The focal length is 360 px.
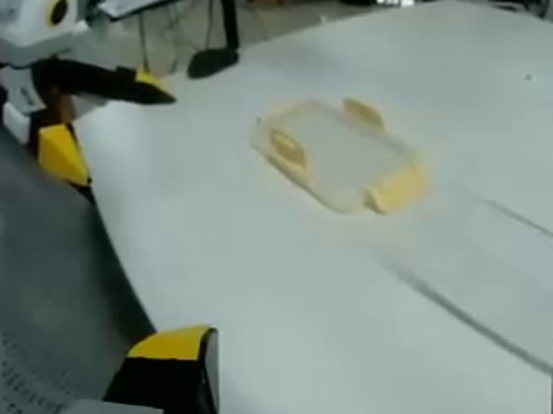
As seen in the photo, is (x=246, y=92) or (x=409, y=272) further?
(x=246, y=92)

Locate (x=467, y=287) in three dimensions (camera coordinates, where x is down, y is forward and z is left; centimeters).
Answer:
(5.8, 21.3, -12.4)

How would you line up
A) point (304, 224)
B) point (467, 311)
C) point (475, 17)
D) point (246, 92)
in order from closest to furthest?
point (467, 311)
point (304, 224)
point (246, 92)
point (475, 17)

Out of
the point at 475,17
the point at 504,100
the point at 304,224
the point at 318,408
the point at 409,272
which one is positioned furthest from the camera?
the point at 475,17

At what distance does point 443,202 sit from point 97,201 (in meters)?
0.34

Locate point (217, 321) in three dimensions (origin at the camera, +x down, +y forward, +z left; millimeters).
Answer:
(76, 232, 42)

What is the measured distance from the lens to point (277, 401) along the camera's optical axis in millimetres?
185

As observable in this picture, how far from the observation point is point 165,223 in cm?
31.5

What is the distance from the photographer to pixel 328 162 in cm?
34.1

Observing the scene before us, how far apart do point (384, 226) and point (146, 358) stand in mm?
215

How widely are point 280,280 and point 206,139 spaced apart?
225mm

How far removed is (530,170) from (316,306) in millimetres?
247

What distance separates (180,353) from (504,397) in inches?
6.71

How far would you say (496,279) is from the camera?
0.21m

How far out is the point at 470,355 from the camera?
17.8 centimetres

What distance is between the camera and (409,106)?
41.2cm

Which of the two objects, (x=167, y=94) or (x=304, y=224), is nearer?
(x=304, y=224)

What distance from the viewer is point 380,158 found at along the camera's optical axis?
1.090 feet

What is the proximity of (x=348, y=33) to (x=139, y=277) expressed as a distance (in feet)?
2.17

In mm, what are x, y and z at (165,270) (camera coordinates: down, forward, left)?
(51, 274, 90)

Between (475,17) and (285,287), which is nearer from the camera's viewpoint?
(285,287)

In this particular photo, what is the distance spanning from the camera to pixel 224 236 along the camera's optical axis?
29.1cm

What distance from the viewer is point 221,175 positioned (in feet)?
1.17
